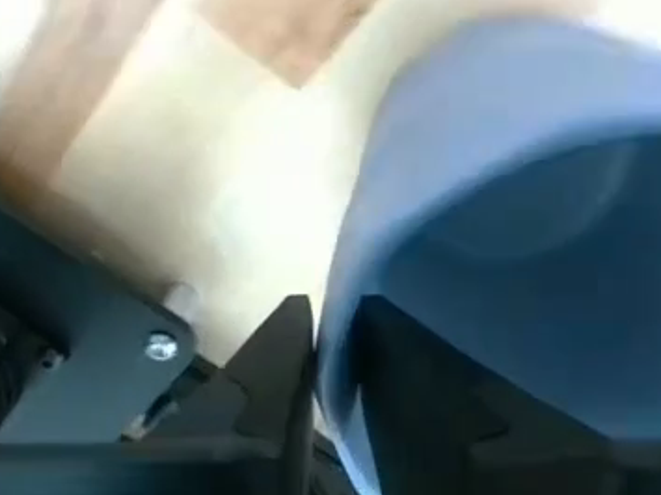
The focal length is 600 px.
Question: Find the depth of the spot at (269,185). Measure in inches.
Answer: ~7.5 inches

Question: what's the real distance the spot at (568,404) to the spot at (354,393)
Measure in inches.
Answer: ~2.1 inches

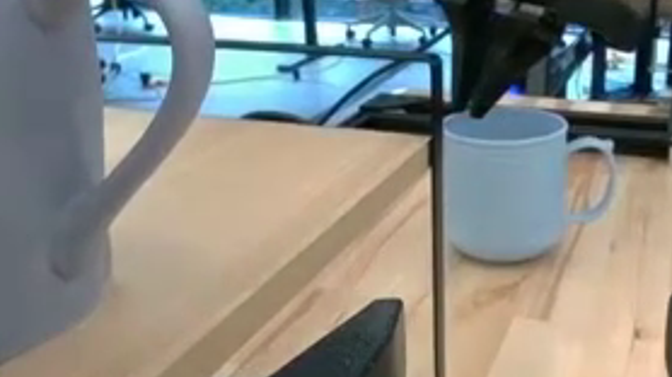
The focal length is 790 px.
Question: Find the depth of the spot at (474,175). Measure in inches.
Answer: ~19.7 inches

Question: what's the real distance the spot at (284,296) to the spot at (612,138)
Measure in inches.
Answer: ~23.1 inches

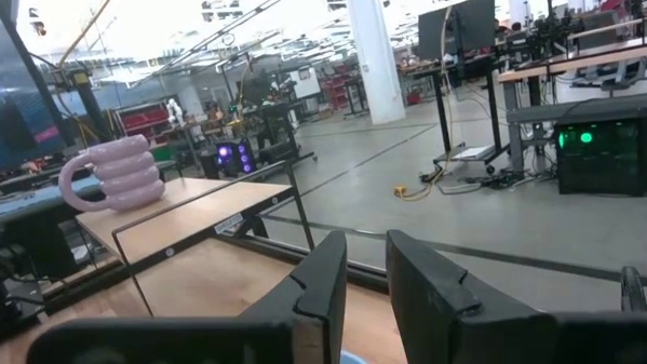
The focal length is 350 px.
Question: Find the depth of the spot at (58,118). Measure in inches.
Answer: ~33.5 inches

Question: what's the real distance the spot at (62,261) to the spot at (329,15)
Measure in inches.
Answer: ~212.6 inches

